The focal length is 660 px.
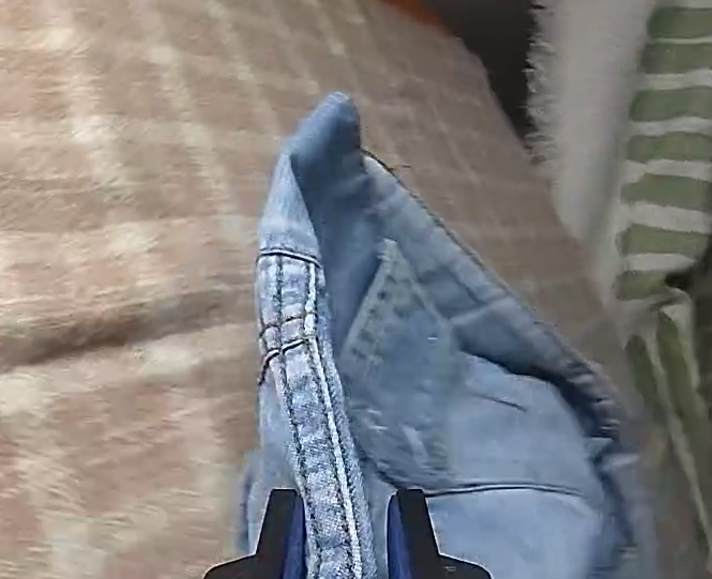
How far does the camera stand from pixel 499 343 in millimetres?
197

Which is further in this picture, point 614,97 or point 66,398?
point 614,97

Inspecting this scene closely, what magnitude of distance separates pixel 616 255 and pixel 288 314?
43.7 centimetres

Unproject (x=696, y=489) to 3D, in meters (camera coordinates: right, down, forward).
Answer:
(0.290, 0.165, 0.490)

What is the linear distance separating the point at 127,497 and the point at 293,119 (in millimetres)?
188

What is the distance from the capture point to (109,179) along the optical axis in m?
0.187

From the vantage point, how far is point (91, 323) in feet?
0.526

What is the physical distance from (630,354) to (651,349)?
2.2 centimetres

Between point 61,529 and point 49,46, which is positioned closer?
point 61,529

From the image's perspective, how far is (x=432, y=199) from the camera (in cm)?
34.7

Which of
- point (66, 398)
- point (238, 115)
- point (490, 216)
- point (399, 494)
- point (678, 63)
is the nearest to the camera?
point (399, 494)

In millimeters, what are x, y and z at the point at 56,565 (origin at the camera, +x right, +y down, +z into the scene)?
(-65, 58, 123)

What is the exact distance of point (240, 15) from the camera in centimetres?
29.2

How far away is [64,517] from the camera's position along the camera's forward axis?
130 mm

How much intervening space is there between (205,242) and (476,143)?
0.287 m

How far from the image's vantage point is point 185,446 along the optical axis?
6.46 inches

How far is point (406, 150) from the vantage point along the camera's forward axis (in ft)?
1.164

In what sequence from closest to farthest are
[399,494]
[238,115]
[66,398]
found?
[399,494], [66,398], [238,115]

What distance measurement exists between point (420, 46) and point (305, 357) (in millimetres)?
393

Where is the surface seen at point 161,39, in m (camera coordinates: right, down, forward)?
(-0.076, -0.099, 0.239)

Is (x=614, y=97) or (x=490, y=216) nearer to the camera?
(x=490, y=216)

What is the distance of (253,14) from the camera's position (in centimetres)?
30.2

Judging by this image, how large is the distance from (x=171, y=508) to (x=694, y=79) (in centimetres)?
52.3
